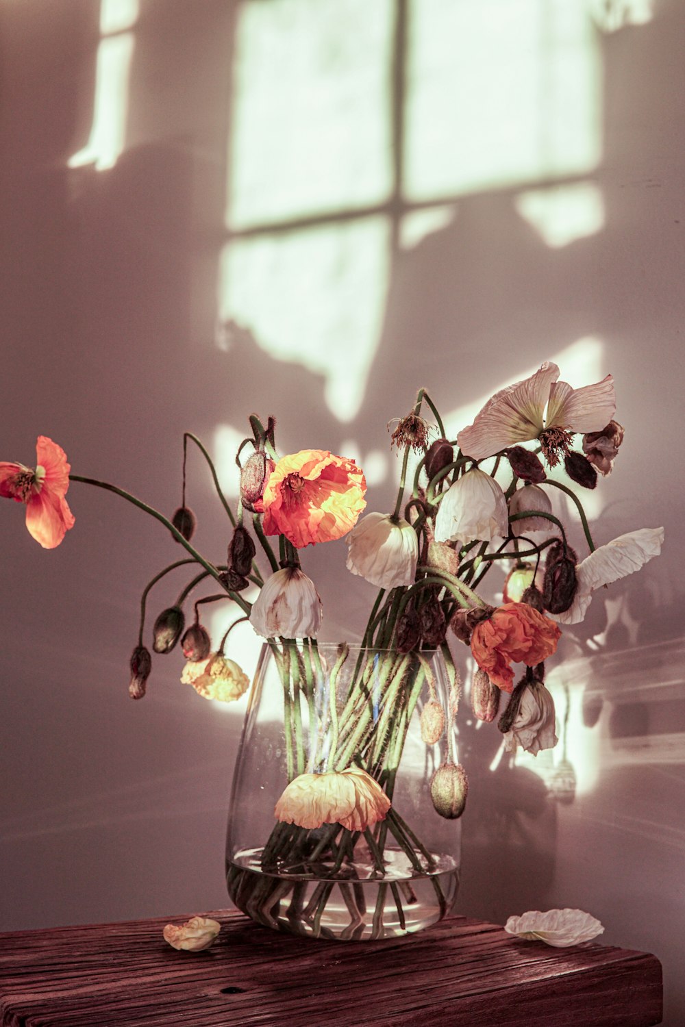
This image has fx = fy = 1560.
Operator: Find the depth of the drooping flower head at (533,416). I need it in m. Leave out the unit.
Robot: 1.101
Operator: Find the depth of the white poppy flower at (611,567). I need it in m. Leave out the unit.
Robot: 1.121
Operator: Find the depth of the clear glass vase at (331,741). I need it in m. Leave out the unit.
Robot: 1.174
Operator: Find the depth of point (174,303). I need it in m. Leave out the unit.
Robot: 1.721
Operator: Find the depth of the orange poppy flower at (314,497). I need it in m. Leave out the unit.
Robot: 1.099
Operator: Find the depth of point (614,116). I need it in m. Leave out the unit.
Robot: 1.362
